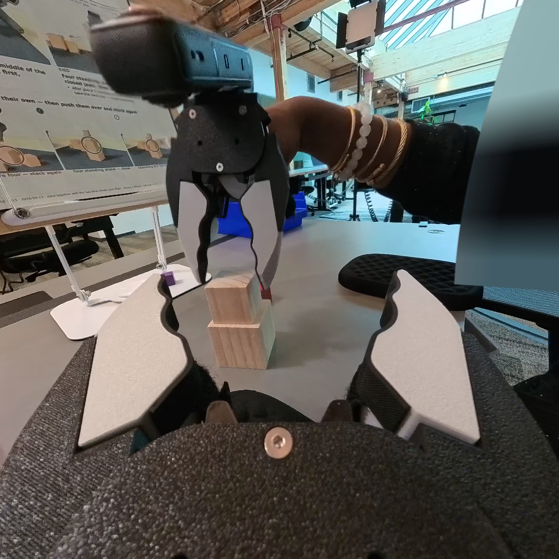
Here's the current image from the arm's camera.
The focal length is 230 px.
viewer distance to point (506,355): 106.2 cm
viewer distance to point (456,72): 499.0 cm
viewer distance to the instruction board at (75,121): 31.2 cm
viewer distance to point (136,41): 9.5 cm
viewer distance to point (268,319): 24.4 cm
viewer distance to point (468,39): 459.4 cm
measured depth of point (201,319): 32.4 cm
